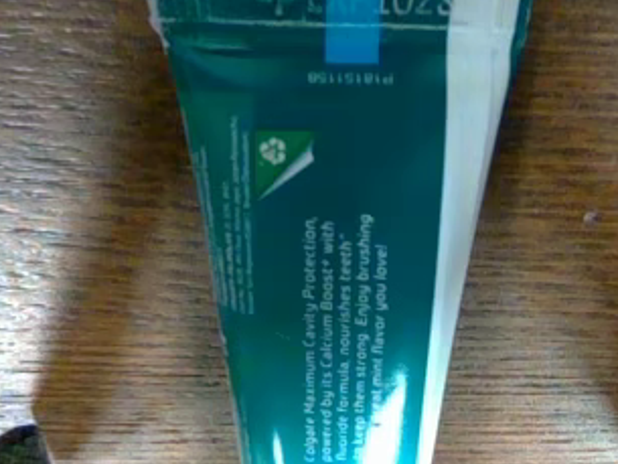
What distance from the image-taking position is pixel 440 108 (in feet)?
0.20

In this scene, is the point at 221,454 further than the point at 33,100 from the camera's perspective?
Yes

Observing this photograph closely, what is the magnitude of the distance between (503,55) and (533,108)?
12 mm

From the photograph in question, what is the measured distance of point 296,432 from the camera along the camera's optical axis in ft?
0.25

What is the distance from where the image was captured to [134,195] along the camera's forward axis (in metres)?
0.08

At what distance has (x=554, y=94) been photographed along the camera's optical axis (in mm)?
70

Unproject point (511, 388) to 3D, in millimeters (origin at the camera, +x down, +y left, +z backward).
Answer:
(22, -29, -91)

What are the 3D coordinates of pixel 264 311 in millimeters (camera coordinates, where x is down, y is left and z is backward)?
(8, 4, -70)

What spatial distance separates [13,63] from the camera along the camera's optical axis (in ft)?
0.24

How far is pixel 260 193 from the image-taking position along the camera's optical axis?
0.07m

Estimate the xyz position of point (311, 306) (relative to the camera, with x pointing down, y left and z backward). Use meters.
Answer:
(0.008, 0.000, -0.069)

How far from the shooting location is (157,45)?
7.2 cm

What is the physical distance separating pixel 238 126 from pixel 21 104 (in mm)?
29

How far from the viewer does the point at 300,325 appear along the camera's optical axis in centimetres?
7.0

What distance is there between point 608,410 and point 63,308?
0.254 feet

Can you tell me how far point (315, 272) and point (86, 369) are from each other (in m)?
0.05

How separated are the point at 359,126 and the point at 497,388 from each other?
0.161 ft

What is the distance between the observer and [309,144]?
0.205 feet

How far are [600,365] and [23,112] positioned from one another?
0.08 meters

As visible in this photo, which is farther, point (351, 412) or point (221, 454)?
point (221, 454)

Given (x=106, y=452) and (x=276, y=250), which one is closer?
(x=276, y=250)
